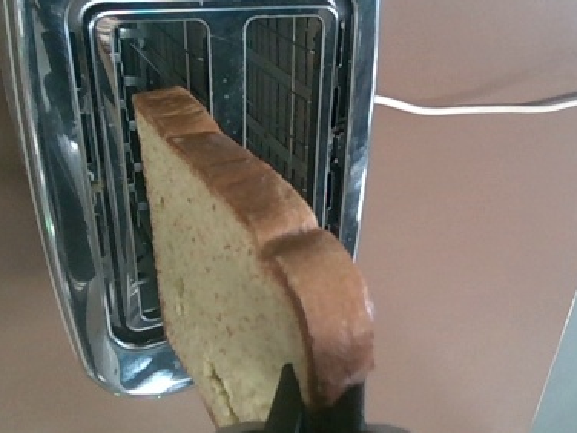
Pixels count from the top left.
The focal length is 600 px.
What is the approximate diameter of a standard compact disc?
About 12 centimetres.
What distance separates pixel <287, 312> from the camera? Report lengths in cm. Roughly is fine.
The scene depth at pixel <287, 312> is 14 centimeters.
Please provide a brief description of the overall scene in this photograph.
A thick slice of bread with a brown crust is held above a shiny chrome toaster with two slots. The toaster rests on a plain brownish surface, and a white cable lies to its right.
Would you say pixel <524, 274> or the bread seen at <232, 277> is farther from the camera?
Of pixel <524, 274> and the bread seen at <232, 277>, the one sitting further away is pixel <524, 274>.
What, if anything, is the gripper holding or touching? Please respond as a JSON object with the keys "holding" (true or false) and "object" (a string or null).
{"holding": true, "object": "slice of bread"}
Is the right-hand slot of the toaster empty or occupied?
It is empty.
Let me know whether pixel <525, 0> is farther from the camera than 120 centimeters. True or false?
False
